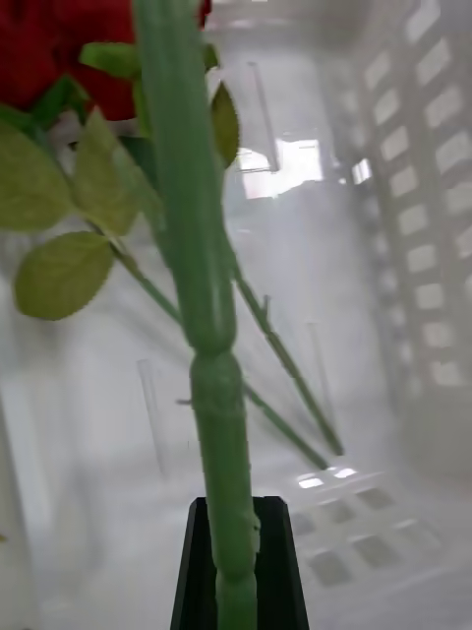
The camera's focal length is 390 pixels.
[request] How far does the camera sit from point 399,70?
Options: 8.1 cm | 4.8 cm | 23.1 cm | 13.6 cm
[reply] 23.1 cm
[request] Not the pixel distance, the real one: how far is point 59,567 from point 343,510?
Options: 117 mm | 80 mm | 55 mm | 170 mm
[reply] 170 mm
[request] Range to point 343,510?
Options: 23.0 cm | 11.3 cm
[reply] 23.0 cm
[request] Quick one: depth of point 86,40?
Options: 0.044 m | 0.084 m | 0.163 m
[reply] 0.163 m
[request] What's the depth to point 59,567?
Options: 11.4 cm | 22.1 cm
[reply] 22.1 cm
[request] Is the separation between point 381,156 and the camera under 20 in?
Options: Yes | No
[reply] Yes
